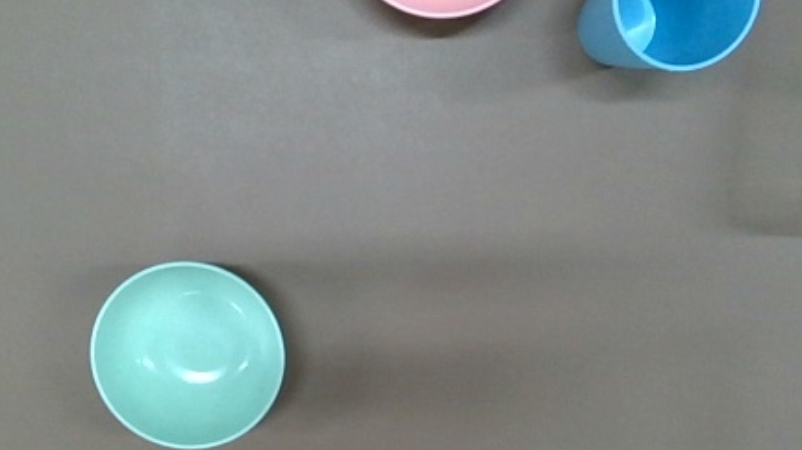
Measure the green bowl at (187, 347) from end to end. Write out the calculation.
Real span: about 13.6 cm
Opposite edges: (91, 355), (284, 355)
Span in pixels = 284 - 91 = 193 px
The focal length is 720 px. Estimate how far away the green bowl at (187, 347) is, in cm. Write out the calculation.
Distance = focal length * real span / span in pixels = 720 * 13.6 / 193 = 50.7 cm
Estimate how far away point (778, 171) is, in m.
0.519
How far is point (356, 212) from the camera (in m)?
0.531
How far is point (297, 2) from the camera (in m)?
0.506
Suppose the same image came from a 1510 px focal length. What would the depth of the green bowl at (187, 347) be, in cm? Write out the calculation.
Distance = focal length * real span / span in pixels = 1510 * 13.6 / 193 = 106.4 cm
